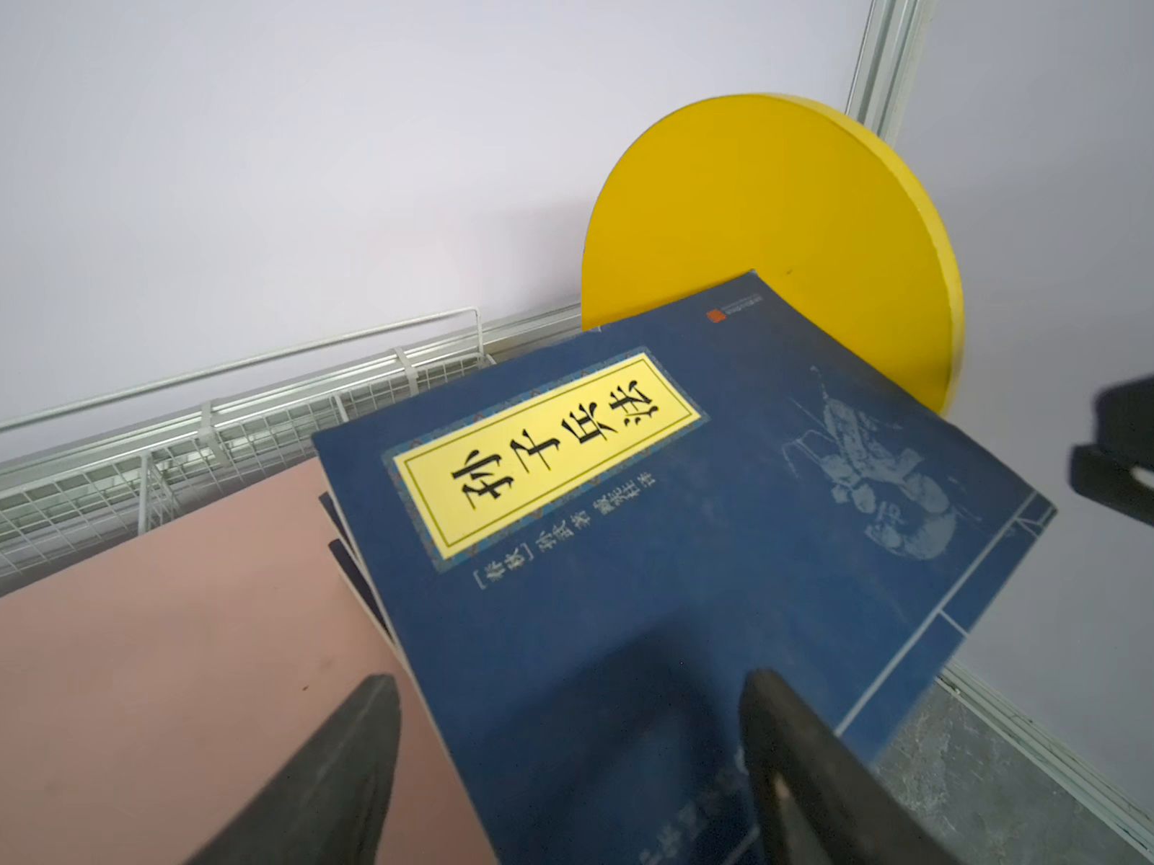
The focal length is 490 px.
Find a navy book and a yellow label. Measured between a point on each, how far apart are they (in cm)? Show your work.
Navy book: pixel (674, 506), depth ≈ 13.6 cm
Yellow label: pixel (482, 476), depth ≈ 13.4 cm
Offset across the image ≈ 5.4 cm
Depth offset = 13.6 − 13.4 = 0.2 cm
Distance = √(offset across the image² + depth offset²) = √(5.4² + 0.2²) = 5.4 cm
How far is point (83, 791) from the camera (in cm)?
13.2
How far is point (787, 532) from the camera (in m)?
0.135
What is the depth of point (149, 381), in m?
0.293
